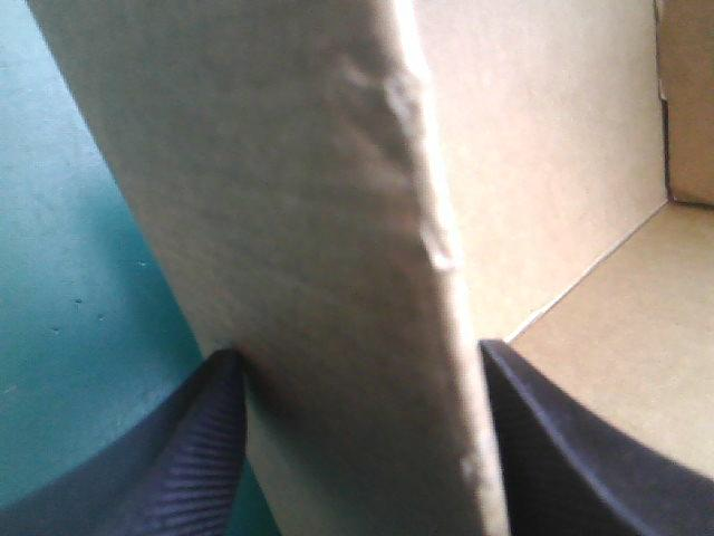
[request] At what distance from the camera does the spot at pixel column 68, row 402 appear? In m, please. Roughly is fine.
[reply] The depth of the spot at pixel column 68, row 402 is 0.23 m.
[request] What's the z-distance of the spot at pixel column 422, row 312 from the camera? In m, please. Roughly is fine.
[reply] The spot at pixel column 422, row 312 appears at a camera distance of 0.07 m.
[request] delta depth the spot at pixel column 102, row 392 vs the spot at pixel column 124, row 498? In m, please. Roughly is fine.
[reply] Behind the spot at pixel column 124, row 498, at a greater camera distance, sits the spot at pixel column 102, row 392, by 0.17 m.
[request] Could you figure out which of the spot at pixel column 374, row 104 and the spot at pixel column 153, row 53 is farther away?
[reply] In this photo, of the spot at pixel column 374, row 104 and the spot at pixel column 153, row 53, the more distant one is the spot at pixel column 153, row 53.
